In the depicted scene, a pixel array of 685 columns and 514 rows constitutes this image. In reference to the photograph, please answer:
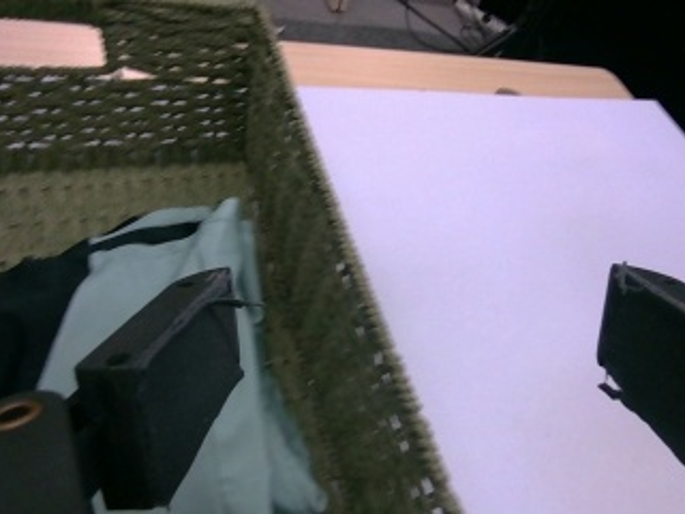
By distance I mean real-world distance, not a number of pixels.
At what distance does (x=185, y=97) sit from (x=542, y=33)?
1529mm

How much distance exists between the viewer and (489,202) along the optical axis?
0.435 m

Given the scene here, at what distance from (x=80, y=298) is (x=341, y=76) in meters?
0.362

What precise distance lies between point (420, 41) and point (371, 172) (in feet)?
5.616

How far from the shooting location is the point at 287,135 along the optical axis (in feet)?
0.874

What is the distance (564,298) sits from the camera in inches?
15.50

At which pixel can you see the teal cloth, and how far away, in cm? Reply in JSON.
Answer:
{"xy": [138, 264], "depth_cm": 29.1}

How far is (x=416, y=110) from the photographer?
0.484 metres

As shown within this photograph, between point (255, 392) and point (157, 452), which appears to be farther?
point (255, 392)

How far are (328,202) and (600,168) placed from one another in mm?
436

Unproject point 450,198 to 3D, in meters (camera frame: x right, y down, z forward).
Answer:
(0.101, -0.055, 0.425)

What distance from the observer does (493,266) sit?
15.46 inches

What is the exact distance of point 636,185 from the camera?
521mm

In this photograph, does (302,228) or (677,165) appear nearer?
(302,228)

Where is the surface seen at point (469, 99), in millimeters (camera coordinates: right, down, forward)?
(147, -181, 523)

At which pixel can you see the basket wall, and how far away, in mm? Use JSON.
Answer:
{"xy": [305, 234], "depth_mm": 259}

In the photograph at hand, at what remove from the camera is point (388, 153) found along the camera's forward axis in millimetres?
436

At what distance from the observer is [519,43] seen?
1538mm

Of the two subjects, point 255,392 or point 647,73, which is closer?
point 255,392
